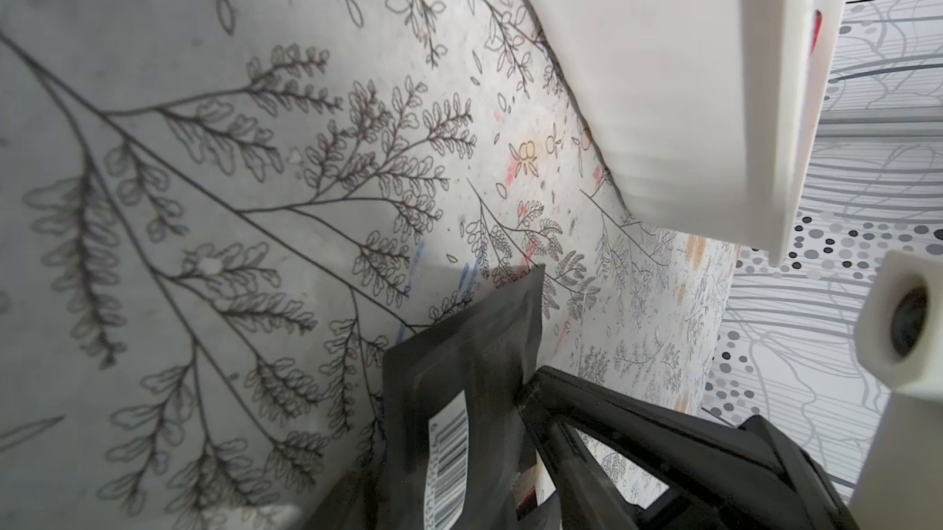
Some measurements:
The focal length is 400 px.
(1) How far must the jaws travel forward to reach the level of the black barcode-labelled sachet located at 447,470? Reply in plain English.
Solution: The along-axis distance from the fingertips to the black barcode-labelled sachet located at 447,470 works out to 0.9cm.
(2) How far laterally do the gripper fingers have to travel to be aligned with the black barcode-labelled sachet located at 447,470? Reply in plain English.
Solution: In the left-right direction, the black barcode-labelled sachet located at 447,470 is displaced from the claw by 0.3cm left.
